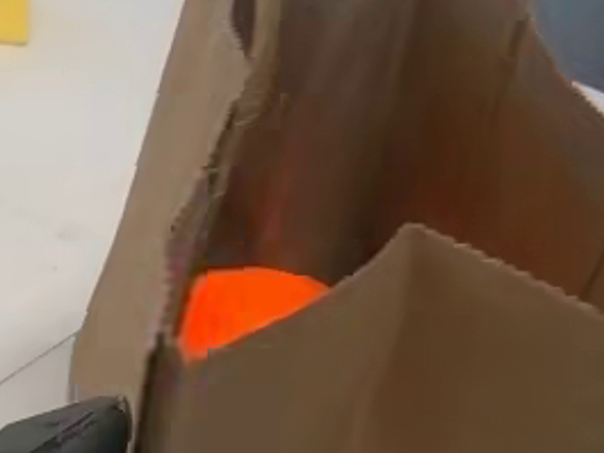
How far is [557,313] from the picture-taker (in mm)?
112

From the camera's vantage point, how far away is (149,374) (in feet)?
0.306

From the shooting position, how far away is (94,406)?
90 mm

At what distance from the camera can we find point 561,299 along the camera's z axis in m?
0.112

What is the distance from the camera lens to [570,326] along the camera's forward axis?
11.1cm

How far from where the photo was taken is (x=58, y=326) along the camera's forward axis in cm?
33.4

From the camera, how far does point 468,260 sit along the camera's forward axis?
117 mm

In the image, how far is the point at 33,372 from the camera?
0.312m

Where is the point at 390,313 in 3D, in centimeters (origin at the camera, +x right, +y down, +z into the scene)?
(1.2, 1.2, 12.3)

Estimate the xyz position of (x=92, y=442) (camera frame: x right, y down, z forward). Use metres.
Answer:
(-0.020, 0.021, 0.085)

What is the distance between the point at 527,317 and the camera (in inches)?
4.51
